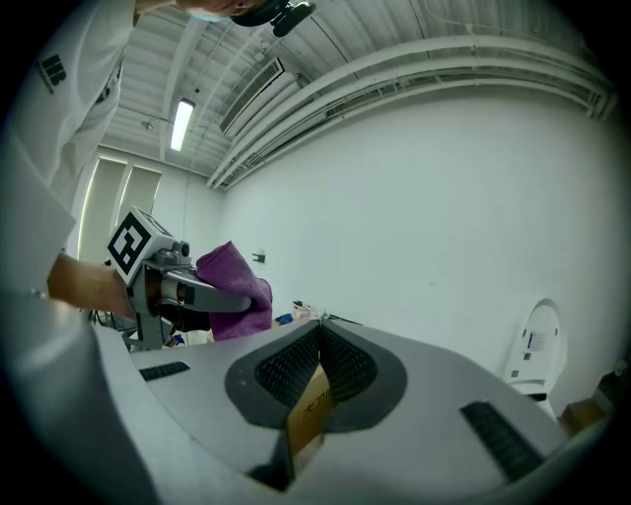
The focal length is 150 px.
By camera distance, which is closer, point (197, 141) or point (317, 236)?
point (317, 236)

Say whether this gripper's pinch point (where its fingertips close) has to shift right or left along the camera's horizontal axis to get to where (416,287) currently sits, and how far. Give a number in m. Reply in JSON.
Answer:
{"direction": "right", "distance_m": 0.634}

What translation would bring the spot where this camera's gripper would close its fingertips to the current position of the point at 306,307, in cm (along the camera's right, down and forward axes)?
(-5.5, 27.0, 67.2)

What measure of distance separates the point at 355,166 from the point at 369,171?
0.507ft

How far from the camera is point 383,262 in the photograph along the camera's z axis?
982mm

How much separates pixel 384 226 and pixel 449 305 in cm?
66.8

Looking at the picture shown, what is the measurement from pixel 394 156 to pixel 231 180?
355.4cm

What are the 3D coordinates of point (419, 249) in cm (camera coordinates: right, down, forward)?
(65.5, 0.6, 84.7)

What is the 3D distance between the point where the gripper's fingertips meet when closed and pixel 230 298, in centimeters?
9.2

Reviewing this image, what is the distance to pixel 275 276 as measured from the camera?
167.7cm

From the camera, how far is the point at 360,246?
1.102 m

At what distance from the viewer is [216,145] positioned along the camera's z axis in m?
2.151

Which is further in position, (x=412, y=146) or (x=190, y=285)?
(x=412, y=146)

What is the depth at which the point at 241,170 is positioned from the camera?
2.766 meters

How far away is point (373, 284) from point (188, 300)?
105.2 cm

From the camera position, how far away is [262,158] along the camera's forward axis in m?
2.217

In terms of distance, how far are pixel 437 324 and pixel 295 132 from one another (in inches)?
94.48

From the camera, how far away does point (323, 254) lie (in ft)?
4.253

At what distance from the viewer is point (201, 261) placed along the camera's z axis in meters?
0.132

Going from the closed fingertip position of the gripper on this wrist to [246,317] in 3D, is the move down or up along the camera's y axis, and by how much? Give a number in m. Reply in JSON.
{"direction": "down", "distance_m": 0.029}

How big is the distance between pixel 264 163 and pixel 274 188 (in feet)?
2.522

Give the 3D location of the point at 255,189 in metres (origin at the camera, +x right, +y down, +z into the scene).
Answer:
(-1.027, -0.974, 2.286)

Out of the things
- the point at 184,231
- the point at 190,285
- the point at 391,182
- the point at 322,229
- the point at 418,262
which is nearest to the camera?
the point at 190,285

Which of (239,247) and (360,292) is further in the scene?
(239,247)

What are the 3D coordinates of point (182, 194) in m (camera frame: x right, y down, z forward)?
(-3.181, -1.264, 2.695)

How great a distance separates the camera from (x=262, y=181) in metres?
2.175

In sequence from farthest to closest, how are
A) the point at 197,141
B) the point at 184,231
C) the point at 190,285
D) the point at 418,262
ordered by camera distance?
1. the point at 184,231
2. the point at 197,141
3. the point at 418,262
4. the point at 190,285
